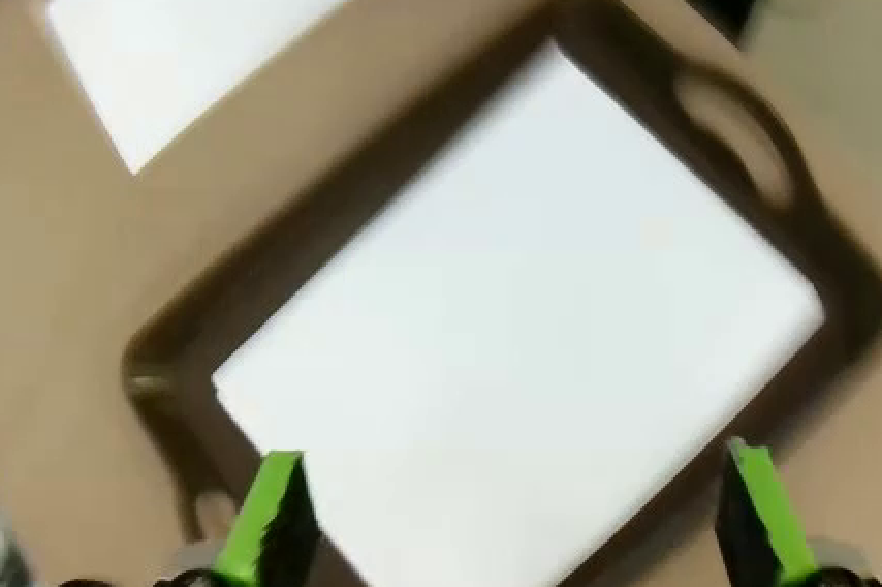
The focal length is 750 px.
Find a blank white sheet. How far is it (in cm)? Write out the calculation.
Position in the image: (552, 321)
Opposite edges: (329, 536), (696, 178)
Span in the image = sqrt((696 - 329)**2 + (536 - 178)**2) = 513 px
Actual span ~ 30.8 cm
Distance = focal length * actual span / span in the image = 750 * 30.8 / 513 = 45.0 cm
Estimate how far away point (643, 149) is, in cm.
45.1
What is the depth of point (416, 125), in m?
0.46
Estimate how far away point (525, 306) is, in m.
0.44
